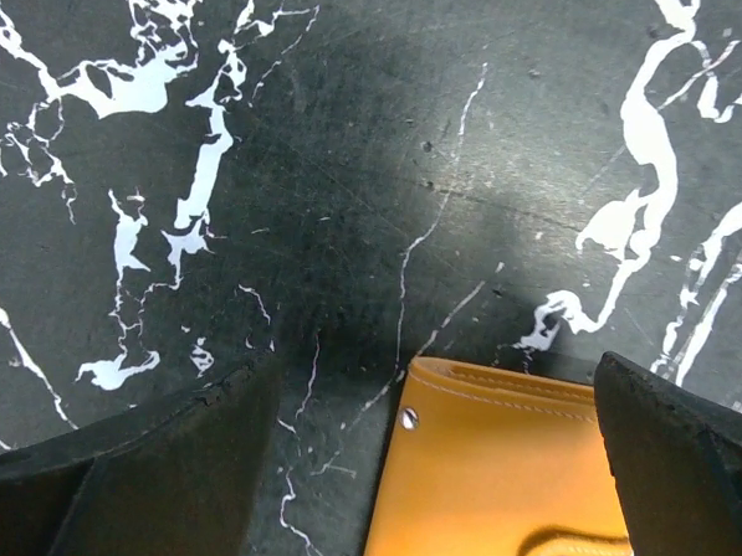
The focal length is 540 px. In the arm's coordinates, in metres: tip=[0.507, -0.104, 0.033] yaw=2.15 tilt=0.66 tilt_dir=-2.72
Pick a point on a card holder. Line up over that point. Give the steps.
Card holder: pixel (495, 510)
Going straight down, the gripper lands at: (433, 357)
Offset right in the picture: about 0.018 m
Offset up in the picture: about -0.046 m
Picture right, in the arm's axes = (cos(yaw), sin(yaw)) = (cos(2.15), sin(2.15)) = (-0.547, 0.837)
Picture up, in the arm's axes = (-sin(yaw), cos(yaw)) = (-0.837, -0.547)
Move = offset right * picture right + offset up * picture up = 0.018 * (-0.547, 0.837) + (-0.046) * (-0.837, -0.547) = (0.029, 0.040) m
Target = tip + move = (0.507, -0.104) + (0.029, 0.040) = (0.536, -0.064) m
Distance to move = sqrt(0.029^2 + 0.040^2) = 0.049 m
Lined up to begin with (within 0.02 m)? 0.049 >= 0.02, so no
